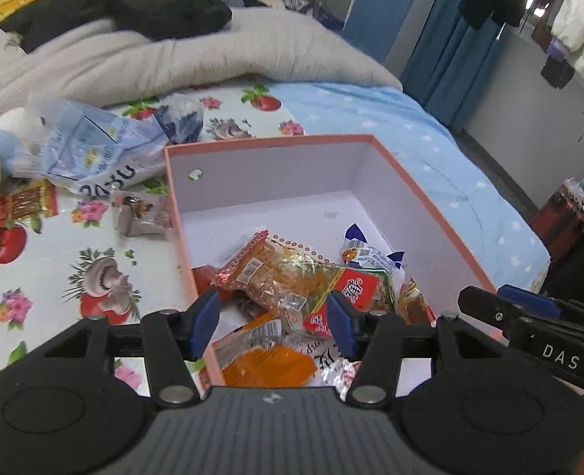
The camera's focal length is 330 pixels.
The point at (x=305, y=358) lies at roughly 11.1 in from the camera.
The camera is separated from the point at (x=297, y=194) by 19.9 in.
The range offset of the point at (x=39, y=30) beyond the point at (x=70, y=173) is 5.7 in.
